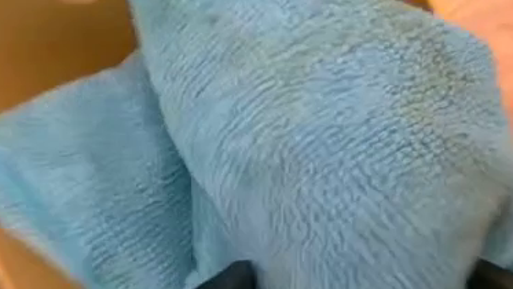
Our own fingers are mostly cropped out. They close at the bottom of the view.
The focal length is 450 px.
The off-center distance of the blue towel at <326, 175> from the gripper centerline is 0.8 centimetres left.
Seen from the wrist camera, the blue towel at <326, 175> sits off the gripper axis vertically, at 3.0 centimetres up.
